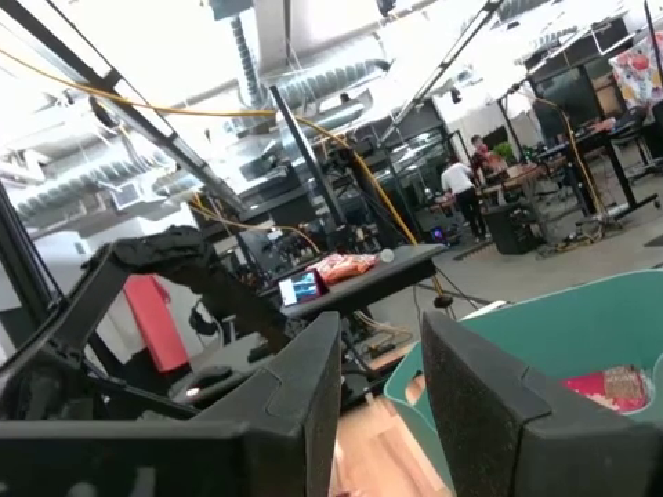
1. How far are the basket at (568, 344) and pixel (275, 218) from each other in feet? Round it. Answer in JSON.
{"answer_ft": 16}
2. Pixel (91, 320) or pixel (20, 392): which one is nearer the camera? Answer in JSON.
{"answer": "pixel (20, 392)"}
3. Depth reading at pixel (252, 49) in feet? Round it. Answer in JSON.
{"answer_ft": 12}
4. How much distance separates the camera from pixel (379, 133) in feet? Round it. Answer in JSON.
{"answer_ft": 17}
5. Please give distance of pixel (91, 320) from pixel (252, 49). Give it in feet. Round it. Answer in JSON.
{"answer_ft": 12}
6. How far do you reckon pixel (192, 53) is from pixel (379, 133) in feet? Round it. Answer in JSON.
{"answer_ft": 8}
7. Pixel (275, 218) is how far from the camera in feet? Round it. Answer in JSON.
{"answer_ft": 17}
8. how far apart pixel (20, 392) and pixel (576, 228)
Give it in feet. Round it. Answer in JSON.
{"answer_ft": 16}
